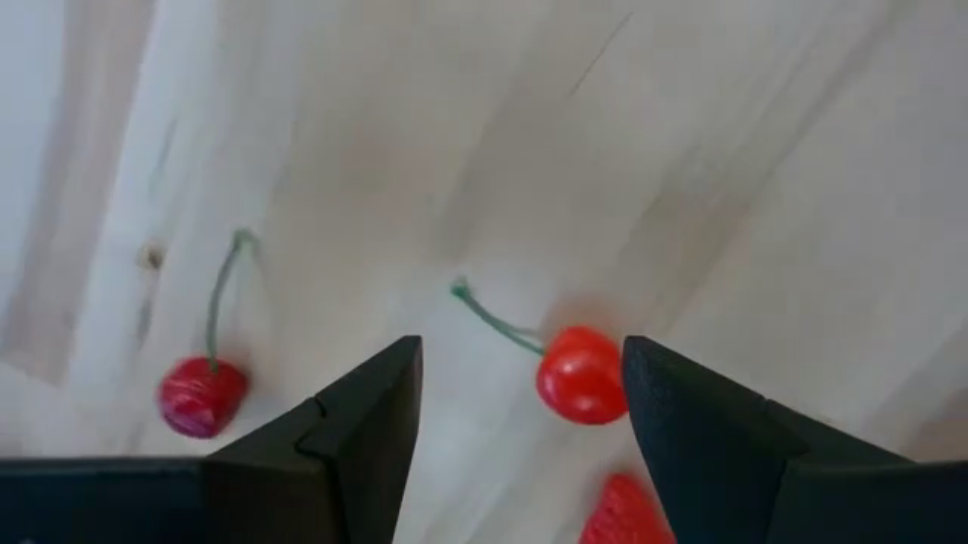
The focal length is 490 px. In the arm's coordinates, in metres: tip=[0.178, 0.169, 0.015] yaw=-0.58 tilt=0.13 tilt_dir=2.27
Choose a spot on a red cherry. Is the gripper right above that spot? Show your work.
Red cherry: at (583, 375)
Spot straight below the gripper: (537, 315)
Error right in the picture ~ 0.012 m
Error up in the picture ~ -0.009 m
Picture right, in the arm's axes = (cos(yaw), sin(yaw)) = (cos(-0.58), sin(-0.58)) = (0.836, -0.548)
Picture up, in the arm's axes = (-sin(yaw), cos(yaw)) = (0.548, 0.836)
Move = error right * picture right + error up * picture up = 0.012 * (0.836, -0.548) + (-0.009) * (0.548, 0.836) = (0.005, -0.014) m
Goal = tip + move = (0.178, 0.169) + (0.005, -0.014) = (0.183, 0.155) m
Distance to move = sqrt(0.005**2 + (-0.014)**2) = 0.015 m
Lined up (within 0.02 m)? 0.015 < 0.02, so yes
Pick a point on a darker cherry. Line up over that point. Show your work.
Darker cherry: at (203, 396)
Spot straight below the gripper: (537, 315)
Error right in the picture ~ -0.094 m
Error up in the picture ~ -0.023 m
Picture right, in the arm's axes = (cos(yaw), sin(yaw)) = (cos(-0.58), sin(-0.58)) = (0.836, -0.548)
Picture up, in the arm's axes = (-sin(yaw), cos(yaw)) = (0.548, 0.836)
Move = error right * picture right + error up * picture up = -0.094 * (0.836, -0.548) + (-0.023) * (0.548, 0.836) = (-0.091, 0.032) m
Goal = tip + move = (0.178, 0.169) + (-0.091, 0.032) = (0.087, 0.201) m
Distance to move = sqrt((-0.091)**2 + 0.032**2) = 0.096 m
Lined up to begin with (within 0.02 m)? 0.096 >= 0.02, so no
